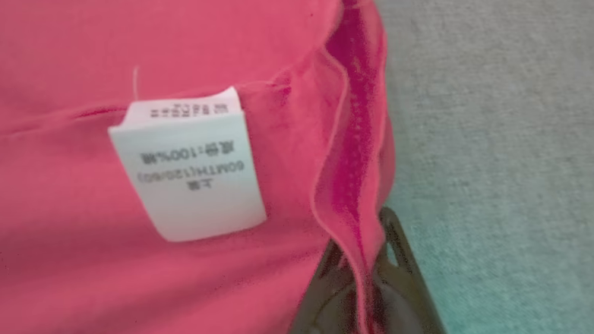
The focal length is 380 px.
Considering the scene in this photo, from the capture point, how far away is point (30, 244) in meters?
0.107

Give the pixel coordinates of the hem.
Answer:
[351,174]

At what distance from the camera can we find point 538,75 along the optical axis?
12.8 centimetres

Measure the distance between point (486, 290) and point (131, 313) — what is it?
0.096m

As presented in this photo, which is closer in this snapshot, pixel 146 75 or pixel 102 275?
pixel 102 275

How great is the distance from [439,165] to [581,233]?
2.00 inches

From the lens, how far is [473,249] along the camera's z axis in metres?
0.104

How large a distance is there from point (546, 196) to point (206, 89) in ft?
0.373

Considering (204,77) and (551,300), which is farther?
(204,77)

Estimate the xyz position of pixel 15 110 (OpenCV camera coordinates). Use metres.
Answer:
(-0.083, -0.017, 0.126)

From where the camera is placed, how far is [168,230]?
0.341 ft

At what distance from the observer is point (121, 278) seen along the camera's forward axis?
10.4cm

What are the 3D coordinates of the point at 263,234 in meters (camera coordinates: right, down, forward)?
(-0.009, 0.019, 0.108)

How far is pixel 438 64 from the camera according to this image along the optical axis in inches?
5.13

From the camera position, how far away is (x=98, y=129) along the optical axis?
0.389ft

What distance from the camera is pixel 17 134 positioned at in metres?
0.121

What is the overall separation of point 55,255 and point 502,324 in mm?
123
